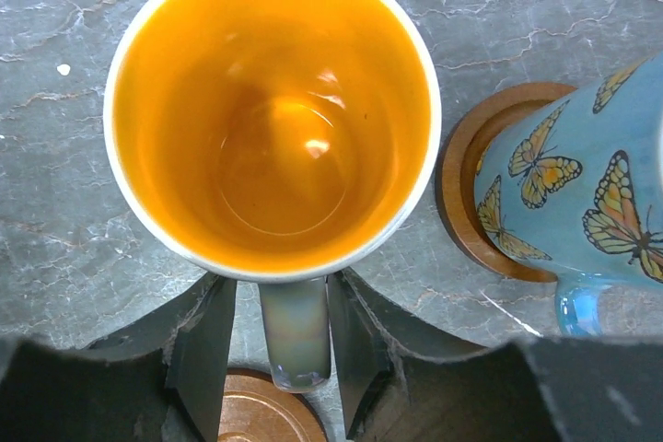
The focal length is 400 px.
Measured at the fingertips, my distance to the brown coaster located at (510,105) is 162 millimeters.
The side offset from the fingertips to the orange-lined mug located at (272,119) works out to 3 millimeters left.
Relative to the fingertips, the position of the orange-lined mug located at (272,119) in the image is higher.
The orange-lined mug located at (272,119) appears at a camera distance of 149 millimeters.
